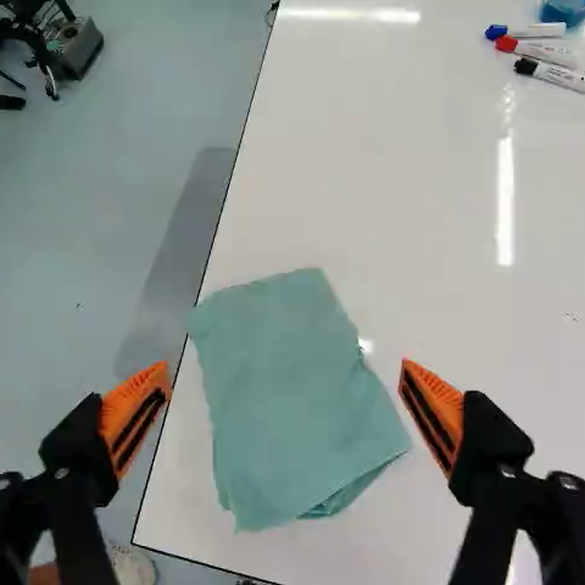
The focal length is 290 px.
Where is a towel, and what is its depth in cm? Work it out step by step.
Position in the image: (287, 396)
Edges: (274, 274), (323, 516)
Span in the image = √((323 - 274)² + (516 - 274)²) = 247 px
Actual span ≈ 23.7 cm
Depth = focal length × actual span / span in the image = 290 × 23.7 / 247 = 27.8 cm
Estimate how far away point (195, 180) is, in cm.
138.2
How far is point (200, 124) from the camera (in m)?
1.492
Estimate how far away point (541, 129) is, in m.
0.381
